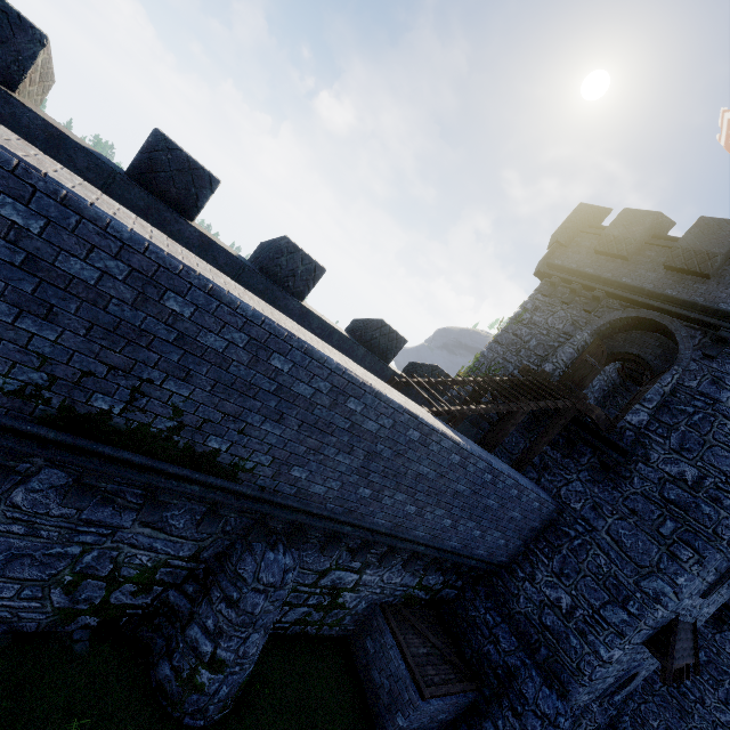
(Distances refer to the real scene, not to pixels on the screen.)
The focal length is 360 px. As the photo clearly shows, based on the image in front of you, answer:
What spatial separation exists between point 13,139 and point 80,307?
1637 mm

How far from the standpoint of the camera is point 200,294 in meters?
4.26

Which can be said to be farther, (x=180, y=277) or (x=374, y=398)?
(x=374, y=398)

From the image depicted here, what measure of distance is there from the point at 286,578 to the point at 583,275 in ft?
48.1

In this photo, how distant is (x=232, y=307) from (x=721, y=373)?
524 inches

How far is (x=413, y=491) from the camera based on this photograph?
7781mm

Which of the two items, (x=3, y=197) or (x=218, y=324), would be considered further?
(x=218, y=324)

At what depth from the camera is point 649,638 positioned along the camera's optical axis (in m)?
10.4

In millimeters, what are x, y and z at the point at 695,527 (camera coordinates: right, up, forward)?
(8510, -4189, 9406)

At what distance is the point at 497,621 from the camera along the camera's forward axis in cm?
1112

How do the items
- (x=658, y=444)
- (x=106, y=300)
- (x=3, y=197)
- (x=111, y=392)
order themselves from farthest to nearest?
(x=658, y=444)
(x=111, y=392)
(x=106, y=300)
(x=3, y=197)

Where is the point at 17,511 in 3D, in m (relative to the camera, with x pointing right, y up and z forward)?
(-4.76, -2.01, 5.00)

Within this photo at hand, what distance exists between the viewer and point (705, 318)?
10992 millimetres

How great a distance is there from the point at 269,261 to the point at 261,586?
6.79m

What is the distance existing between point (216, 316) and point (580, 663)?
12526 millimetres

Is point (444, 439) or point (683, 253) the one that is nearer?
point (444, 439)

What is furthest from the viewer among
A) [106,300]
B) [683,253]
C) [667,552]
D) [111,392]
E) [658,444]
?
[683,253]

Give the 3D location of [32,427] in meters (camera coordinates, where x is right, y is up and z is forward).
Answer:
(-3.75, -0.70, 4.12)

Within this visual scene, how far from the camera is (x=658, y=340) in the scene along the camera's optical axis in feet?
41.9

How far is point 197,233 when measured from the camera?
24.5 ft

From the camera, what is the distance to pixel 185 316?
4301mm

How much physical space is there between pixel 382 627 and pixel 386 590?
2.94ft

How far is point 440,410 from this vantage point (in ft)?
27.5
